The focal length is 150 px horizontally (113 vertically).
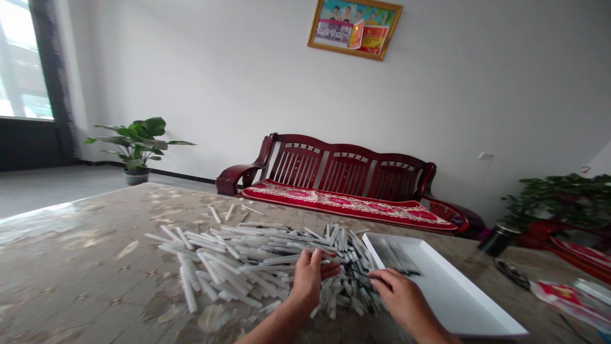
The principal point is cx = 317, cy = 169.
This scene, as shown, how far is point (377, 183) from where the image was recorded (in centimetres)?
154.8

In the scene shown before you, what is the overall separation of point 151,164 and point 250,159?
1032mm

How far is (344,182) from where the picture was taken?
151.4 centimetres

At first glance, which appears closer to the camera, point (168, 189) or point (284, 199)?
point (168, 189)

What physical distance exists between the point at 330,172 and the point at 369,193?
0.490 meters

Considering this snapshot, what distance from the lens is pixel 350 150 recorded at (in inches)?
59.04

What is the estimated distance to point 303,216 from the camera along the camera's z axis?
2.162 ft

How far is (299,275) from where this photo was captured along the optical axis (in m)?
0.298

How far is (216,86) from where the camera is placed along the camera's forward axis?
1390mm

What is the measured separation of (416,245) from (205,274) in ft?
2.226

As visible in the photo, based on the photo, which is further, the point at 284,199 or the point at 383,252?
the point at 284,199

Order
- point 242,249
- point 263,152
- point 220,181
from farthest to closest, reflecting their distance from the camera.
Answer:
point 263,152
point 220,181
point 242,249

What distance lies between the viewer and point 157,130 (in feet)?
4.535

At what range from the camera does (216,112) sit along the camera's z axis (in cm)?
143.8

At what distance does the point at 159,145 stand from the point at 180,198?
42.58 inches

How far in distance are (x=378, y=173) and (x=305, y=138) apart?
0.872 metres

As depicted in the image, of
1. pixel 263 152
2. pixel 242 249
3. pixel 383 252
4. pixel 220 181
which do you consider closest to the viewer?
pixel 242 249

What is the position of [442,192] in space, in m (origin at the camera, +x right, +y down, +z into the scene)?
(1.264, 0.305, 1.521)

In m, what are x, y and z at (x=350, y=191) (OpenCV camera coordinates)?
(0.338, 0.287, 1.520)

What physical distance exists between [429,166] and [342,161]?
86.2 cm

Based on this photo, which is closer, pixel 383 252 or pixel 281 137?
pixel 383 252

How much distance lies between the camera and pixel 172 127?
1637 mm

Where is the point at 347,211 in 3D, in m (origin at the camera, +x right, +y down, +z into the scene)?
(0.209, 0.376, 1.025)
